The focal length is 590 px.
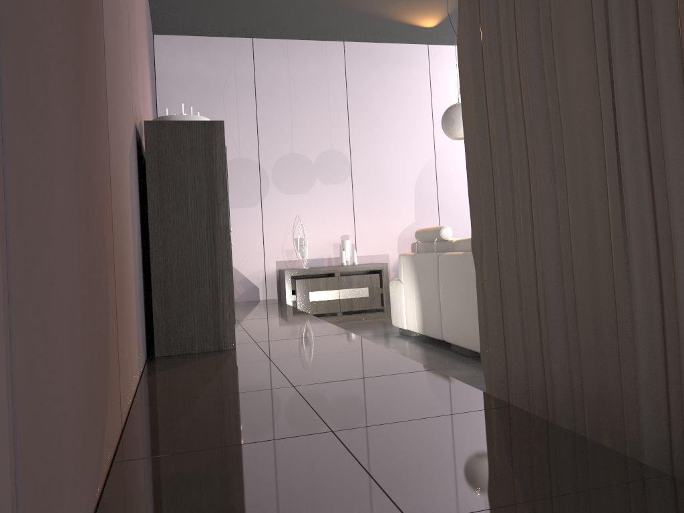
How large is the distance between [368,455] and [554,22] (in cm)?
118

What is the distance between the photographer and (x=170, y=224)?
2.71 metres

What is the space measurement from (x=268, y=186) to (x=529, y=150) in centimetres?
470

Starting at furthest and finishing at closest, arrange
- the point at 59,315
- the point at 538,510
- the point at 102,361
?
the point at 102,361
the point at 538,510
the point at 59,315

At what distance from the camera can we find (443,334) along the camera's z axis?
4.01 metres

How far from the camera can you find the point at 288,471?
3.90 feet

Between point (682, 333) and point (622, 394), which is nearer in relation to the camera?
point (682, 333)

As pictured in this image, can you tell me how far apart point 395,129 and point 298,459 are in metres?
5.62

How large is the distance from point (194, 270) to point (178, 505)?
1735mm

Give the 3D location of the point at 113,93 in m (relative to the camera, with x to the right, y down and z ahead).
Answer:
(-0.68, -0.40, 1.77)

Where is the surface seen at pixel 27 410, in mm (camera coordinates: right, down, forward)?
(-352, 205, 662)

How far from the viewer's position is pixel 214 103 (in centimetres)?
610

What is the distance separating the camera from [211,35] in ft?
20.0

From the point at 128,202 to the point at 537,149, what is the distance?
1399mm

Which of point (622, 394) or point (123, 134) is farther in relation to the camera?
point (123, 134)

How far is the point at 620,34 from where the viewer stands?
1.34 metres

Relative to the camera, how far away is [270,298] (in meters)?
6.16

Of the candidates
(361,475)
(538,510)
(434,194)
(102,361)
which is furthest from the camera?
(434,194)

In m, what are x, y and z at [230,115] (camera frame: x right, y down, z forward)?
(-1.15, -1.16, 6.14)

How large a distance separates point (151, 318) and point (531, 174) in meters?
2.27

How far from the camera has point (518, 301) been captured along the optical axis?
1822 millimetres

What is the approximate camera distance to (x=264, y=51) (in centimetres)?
627

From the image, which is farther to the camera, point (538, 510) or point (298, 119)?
point (298, 119)
